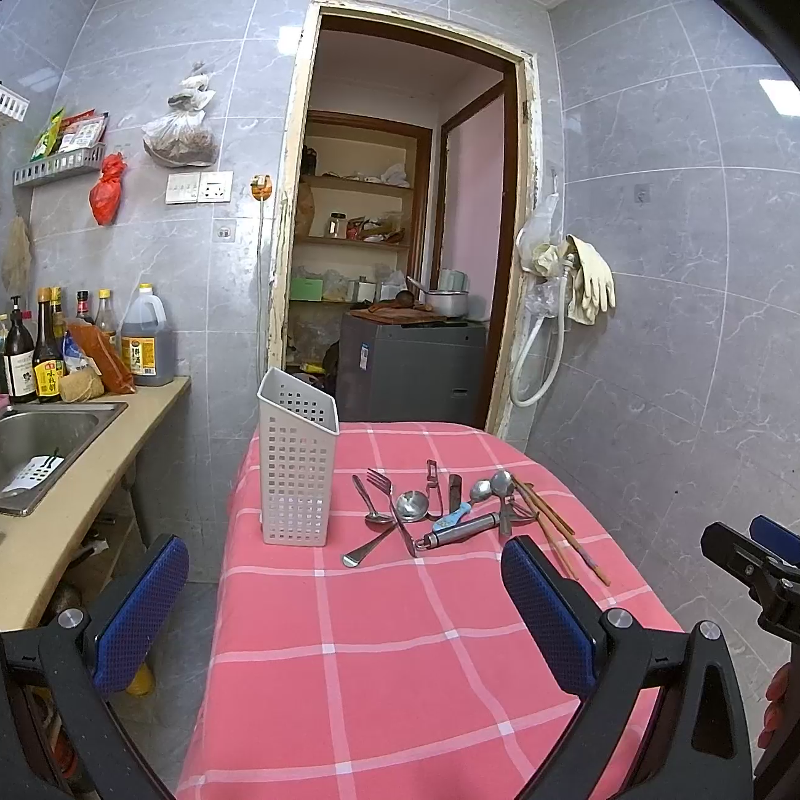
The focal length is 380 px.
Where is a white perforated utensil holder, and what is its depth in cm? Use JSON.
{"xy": [298, 418], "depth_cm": 33.9}
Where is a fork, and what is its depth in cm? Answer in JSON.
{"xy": [373, 476], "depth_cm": 55.6}
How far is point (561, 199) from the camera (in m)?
0.878
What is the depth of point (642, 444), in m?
0.707
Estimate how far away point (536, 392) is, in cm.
110.9
